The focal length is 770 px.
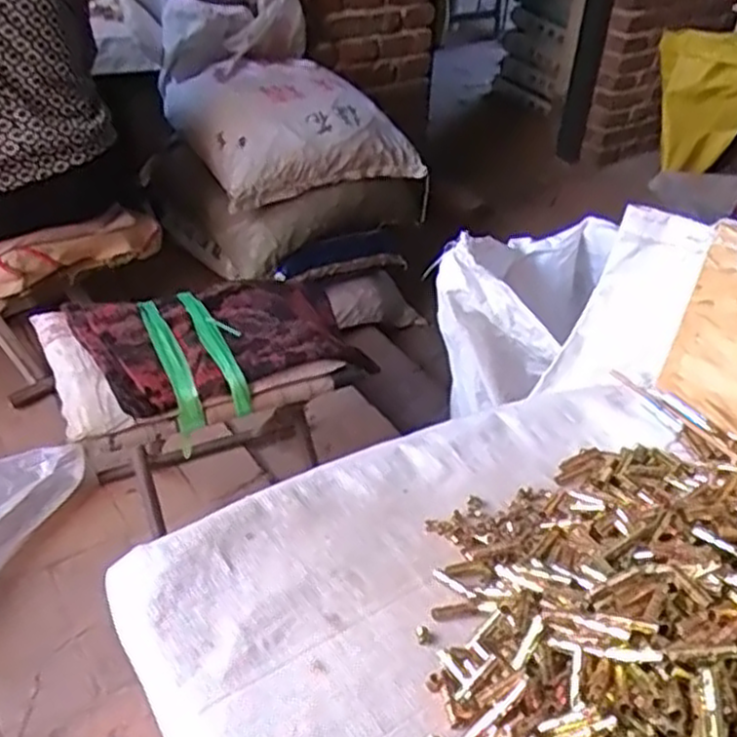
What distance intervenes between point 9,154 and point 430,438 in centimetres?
92.0

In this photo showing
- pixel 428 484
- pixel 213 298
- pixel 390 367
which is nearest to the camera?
pixel 428 484

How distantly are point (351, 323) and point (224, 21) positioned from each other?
0.86 metres

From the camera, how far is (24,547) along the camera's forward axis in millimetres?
1129

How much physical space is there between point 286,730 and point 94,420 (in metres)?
0.52

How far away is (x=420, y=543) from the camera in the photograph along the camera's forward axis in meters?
0.65

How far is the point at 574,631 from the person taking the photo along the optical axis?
53.6 centimetres

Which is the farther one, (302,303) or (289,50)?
(289,50)

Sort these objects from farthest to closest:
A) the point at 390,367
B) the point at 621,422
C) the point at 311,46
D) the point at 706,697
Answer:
the point at 311,46, the point at 390,367, the point at 621,422, the point at 706,697

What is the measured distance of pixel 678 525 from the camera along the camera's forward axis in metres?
0.59

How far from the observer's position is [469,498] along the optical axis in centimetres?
68.8

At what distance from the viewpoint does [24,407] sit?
1403mm

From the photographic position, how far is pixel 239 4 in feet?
6.57

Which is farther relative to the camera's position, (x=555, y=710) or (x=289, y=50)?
(x=289, y=50)

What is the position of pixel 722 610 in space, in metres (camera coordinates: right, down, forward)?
(0.229, 0.157, 0.498)

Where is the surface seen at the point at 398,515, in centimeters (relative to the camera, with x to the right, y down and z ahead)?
(2.6, 12.7, 66.9)

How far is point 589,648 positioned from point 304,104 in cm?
146.9

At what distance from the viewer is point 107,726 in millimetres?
919

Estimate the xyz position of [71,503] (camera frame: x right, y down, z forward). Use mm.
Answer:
(-459, 209, 1194)

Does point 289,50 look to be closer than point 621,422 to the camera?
No

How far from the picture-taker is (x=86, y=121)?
1.41m

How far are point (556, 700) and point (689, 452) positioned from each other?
332 mm

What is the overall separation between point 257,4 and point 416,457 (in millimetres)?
1682
